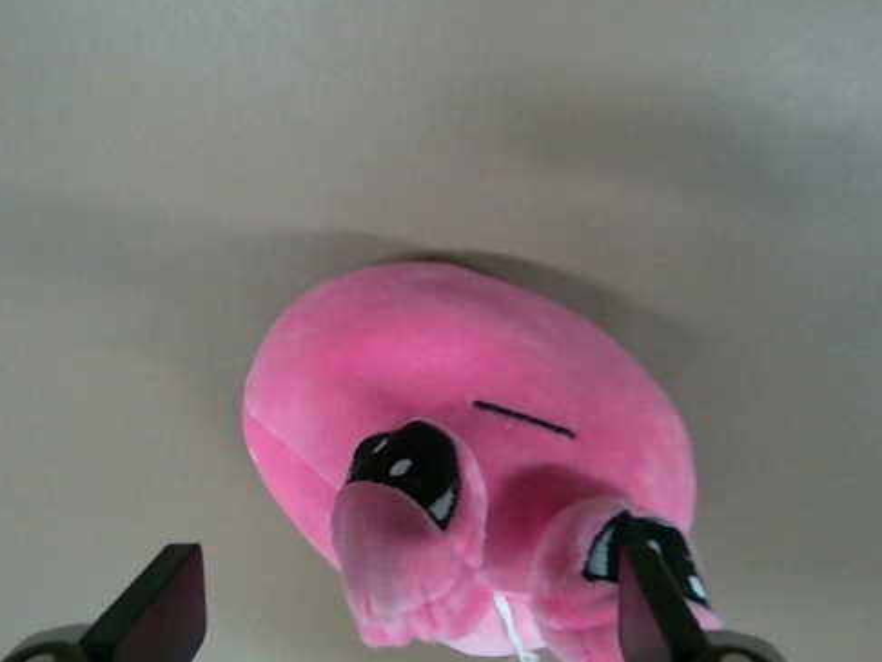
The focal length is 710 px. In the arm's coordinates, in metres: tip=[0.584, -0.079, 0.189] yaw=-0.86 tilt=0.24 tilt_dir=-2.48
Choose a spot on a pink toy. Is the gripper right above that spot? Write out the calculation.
Pink toy: pixel (469, 448)
Going straight down, the gripper lands at: (420, 495)
Error right in the image ≈ 0.013 m
Error up in the image ≈ 0.003 m
Image right, in the arm's axes = (cos(yaw), sin(yaw)) = (cos(-0.86), sin(-0.86)) = (0.652, -0.758)
Image up, in the arm's axes = (-sin(yaw), cos(yaw)) = (0.758, 0.652)
Move = error right × image right + error up × image up = 0.013 × (0.652, -0.758) + 0.003 × (0.758, 0.652) = (0.011, -0.008) m
Goal = tip + move = (0.584, -0.079) + (0.011, -0.008) = (0.595, -0.087) m
Length of the move = √(0.011² + (-0.008)²) = 0.014 m
Lined up (within 0.02 m)? 0.014 < 0.02, so yes
